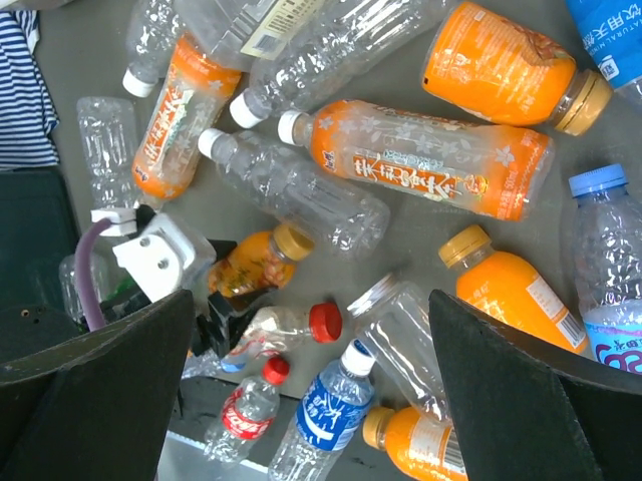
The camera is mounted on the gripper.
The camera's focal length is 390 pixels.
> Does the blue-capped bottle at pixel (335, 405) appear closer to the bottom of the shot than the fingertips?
Yes.
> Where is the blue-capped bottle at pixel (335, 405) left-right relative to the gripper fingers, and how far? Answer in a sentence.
Lining my fingers up with the blue-capped bottle at pixel (335, 405) takes a sideways move of 1.8 cm to the right.
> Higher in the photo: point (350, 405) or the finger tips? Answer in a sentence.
The finger tips are higher in the photo.
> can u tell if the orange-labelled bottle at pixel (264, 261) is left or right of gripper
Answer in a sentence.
Horizontally, the orange-labelled bottle at pixel (264, 261) is offset from the gripper to the left.
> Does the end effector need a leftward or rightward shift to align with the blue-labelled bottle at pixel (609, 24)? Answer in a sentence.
To reach the blue-labelled bottle at pixel (609, 24), the hand has to go right.
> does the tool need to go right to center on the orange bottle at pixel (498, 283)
Yes.
